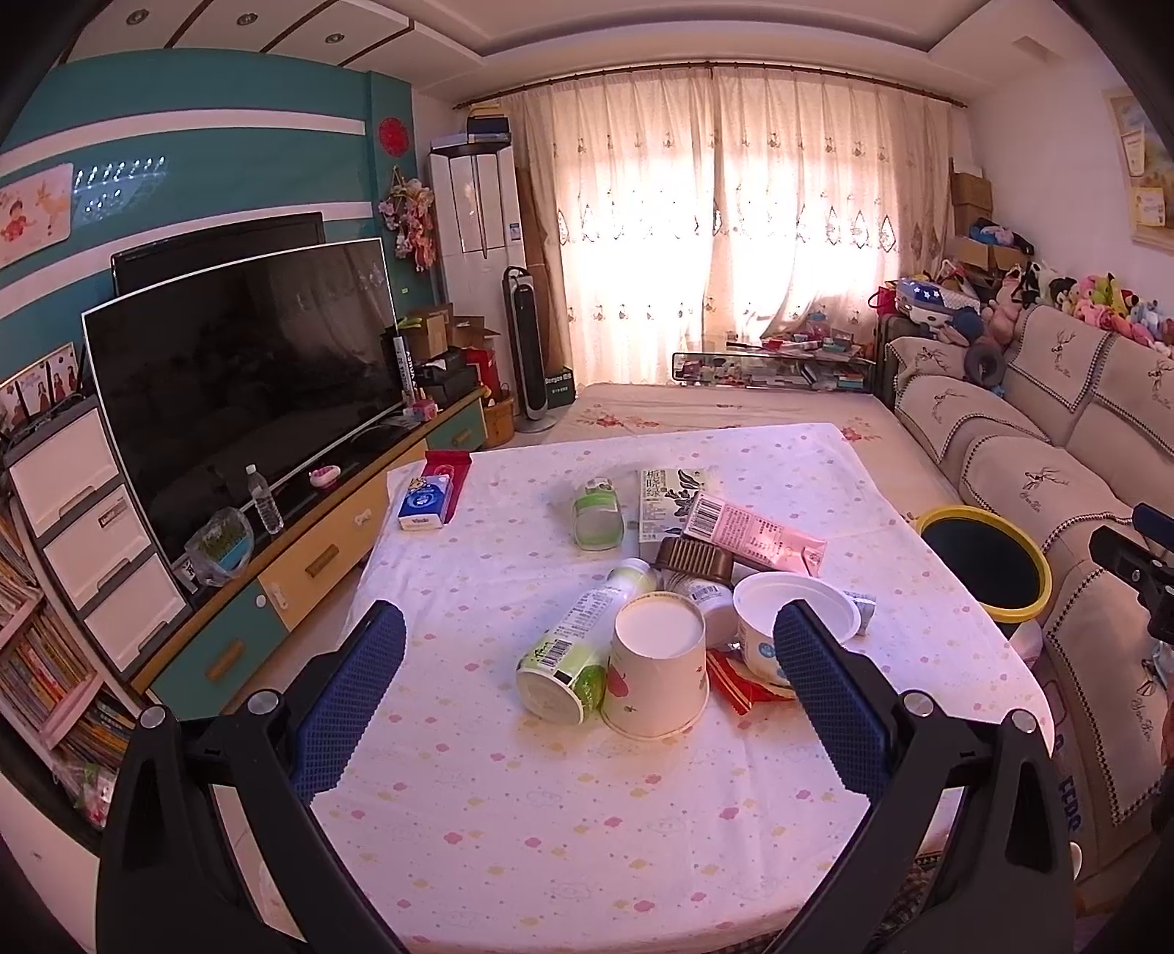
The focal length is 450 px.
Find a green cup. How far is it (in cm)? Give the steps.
Pixel: (599, 511)
Edge pixels: (599, 484), (599, 550)
Apparent size = 550 − 484 = 66 px
Actual size ≈ 6.7 cm
Depth = focal length × actual size ÷ apparent size = 450 × 6.7 ÷ 66 = 45.7 cm
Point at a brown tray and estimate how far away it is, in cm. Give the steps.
Pixel: (694, 562)
Edge pixels: (659, 549), (733, 567)
Apparent size = √((733 − 659)² + (567 − 549)²) = 76 px
Actual size ≈ 6.2 cm
Depth = focal length × actual size ÷ apparent size = 450 × 6.2 ÷ 76 = 36.7 cm
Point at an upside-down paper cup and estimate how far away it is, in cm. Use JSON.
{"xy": [657, 672], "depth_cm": 23.6}
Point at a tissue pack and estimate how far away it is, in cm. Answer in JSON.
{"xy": [426, 503], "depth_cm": 51.5}
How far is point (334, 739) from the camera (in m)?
0.066
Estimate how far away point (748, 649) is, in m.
0.267
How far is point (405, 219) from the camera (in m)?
2.018
